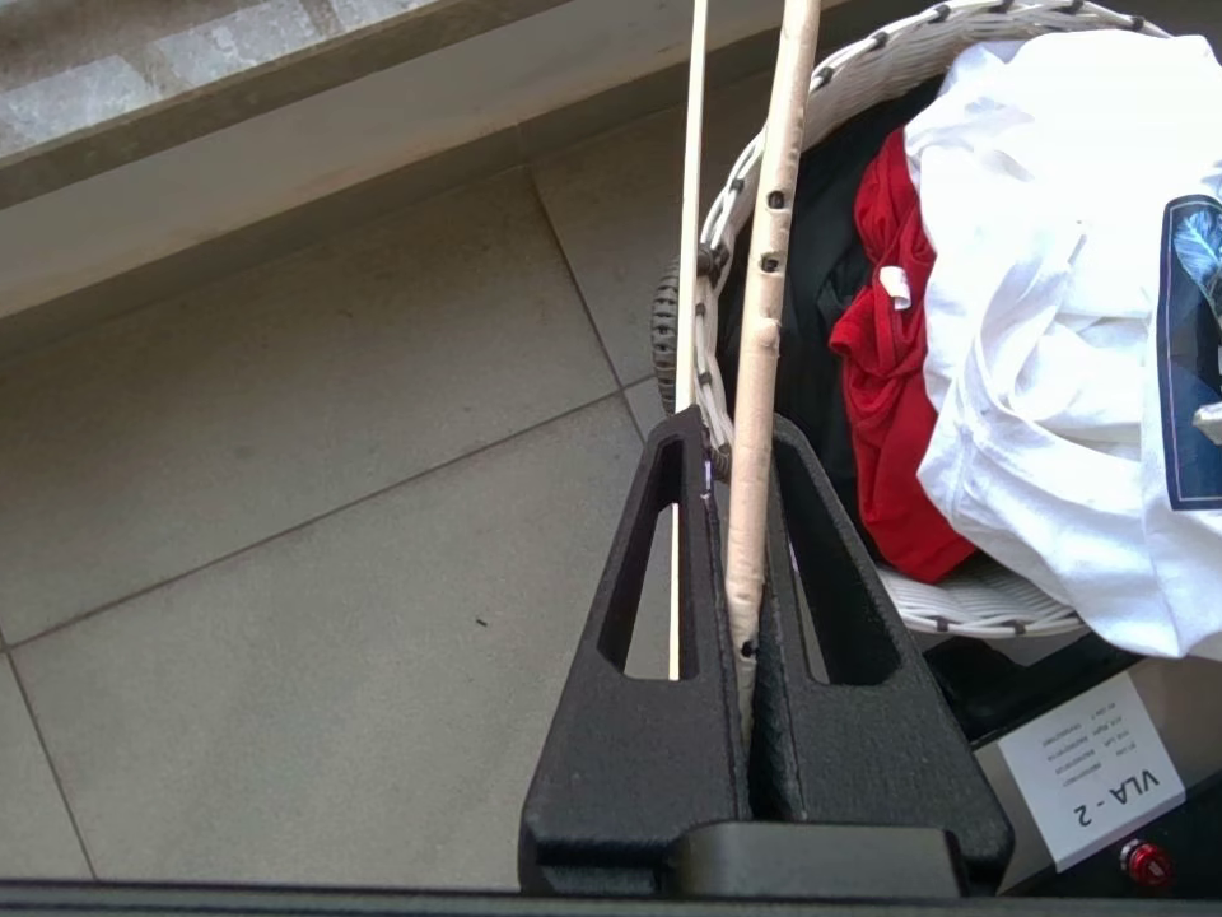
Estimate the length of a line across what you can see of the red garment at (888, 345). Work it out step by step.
True span ≈ 24.4 cm
Edge pixels: (865, 172), (920, 579)
Apparent span = √((920 - 865)² + (579 - 172)²) = 411 px
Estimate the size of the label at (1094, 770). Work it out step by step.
True span ≈ 9.8 cm
Edge pixels: (1027, 804), (1159, 738)
Apparent span = √((1159 - 1027)² + (804 - 738)²) = 148 px
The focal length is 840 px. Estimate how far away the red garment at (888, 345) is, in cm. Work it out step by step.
Distance from the camera = focal length · true span / apparent span = 840 · 24.4 / 411 = 49.9 cm
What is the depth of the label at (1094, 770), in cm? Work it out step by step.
Distance from the camera = focal length · true span / apparent span = 840 · 9.8 / 148 = 55.6 cm
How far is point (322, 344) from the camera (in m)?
0.757
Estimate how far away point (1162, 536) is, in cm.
37.4
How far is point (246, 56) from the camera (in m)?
0.502
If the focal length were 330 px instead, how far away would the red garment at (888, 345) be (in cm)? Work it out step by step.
Distance from the camera = focal length · true span / apparent span = 330 · 24.4 / 411 = 19.6 cm
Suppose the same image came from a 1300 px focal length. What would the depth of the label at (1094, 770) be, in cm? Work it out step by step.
Distance from the camera = focal length · true span / apparent span = 1300 · 9.8 / 148 = 86.1 cm
